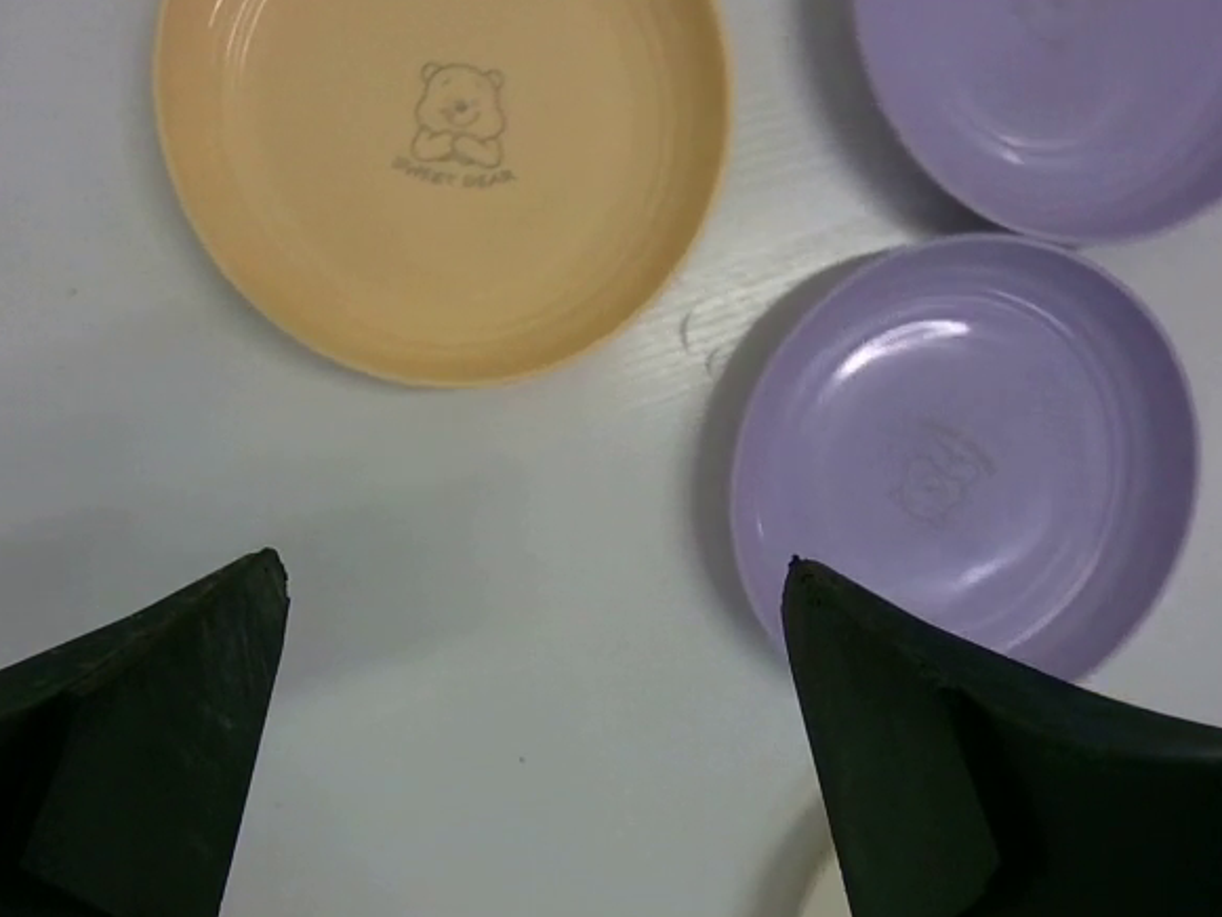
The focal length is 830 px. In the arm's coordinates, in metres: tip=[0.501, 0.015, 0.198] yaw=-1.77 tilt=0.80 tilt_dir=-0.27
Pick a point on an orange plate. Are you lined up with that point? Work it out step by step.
Orange plate: pixel (440, 158)
Spot straight below the gripper: (526, 486)
Offset right in the image: about -0.030 m
Offset up in the image: about 0.124 m
Image right, in the arm's axes = (cos(yaw), sin(yaw)) = (cos(-1.77), sin(-1.77)) = (-0.198, -0.980)
Image up, in the arm's axes = (-sin(yaw), cos(yaw)) = (0.980, -0.198)
Move = offset right * image right + offset up * image up = -0.030 * (-0.198, -0.980) + 0.124 * (0.980, -0.198) = (0.127, 0.005) m
Goal = tip + move = (0.501, 0.015) + (0.127, 0.005) = (0.628, 0.020) m
Distance to move = sqrt(0.127^2 + 0.005^2) = 0.127 m
Lined up (within 0.02 m)? 0.127 >= 0.02, so no
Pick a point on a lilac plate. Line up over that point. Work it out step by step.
Lilac plate: pixel (960, 453)
Spot straight below the gripper: (526, 486)
Offset right in the image: about 0.184 m
Offset up in the image: about 0.012 m
Image right, in the arm's axes = (cos(yaw), sin(yaw)) = (cos(-1.77), sin(-1.77)) = (-0.198, -0.980)
Image up, in the arm's axes = (-sin(yaw), cos(yaw)) = (0.980, -0.198)
Move = offset right * image right + offset up * image up = 0.184 * (-0.198, -0.980) + 0.012 * (0.980, -0.198) = (-0.025, -0.183) m
Goal = tip + move = (0.501, 0.015) + (-0.025, -0.183) = (0.476, -0.168) m
Distance to move = sqrt((-0.025)^2 + (-0.183)^2) = 0.185 m
Lined up before the move (within 0.02 m)? 0.185 >= 0.02, so no
